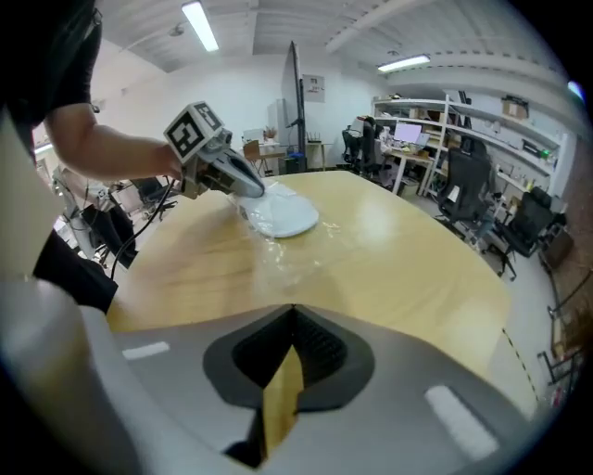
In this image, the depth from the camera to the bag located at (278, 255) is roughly 17.9cm.
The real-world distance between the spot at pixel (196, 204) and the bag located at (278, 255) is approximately 29.3cm.
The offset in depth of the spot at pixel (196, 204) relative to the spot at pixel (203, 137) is 16.7cm.
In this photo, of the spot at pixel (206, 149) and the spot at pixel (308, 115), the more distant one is the spot at pixel (308, 115).
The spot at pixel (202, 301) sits 12.5cm from the camera.
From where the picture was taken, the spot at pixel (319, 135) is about 256.0cm away.
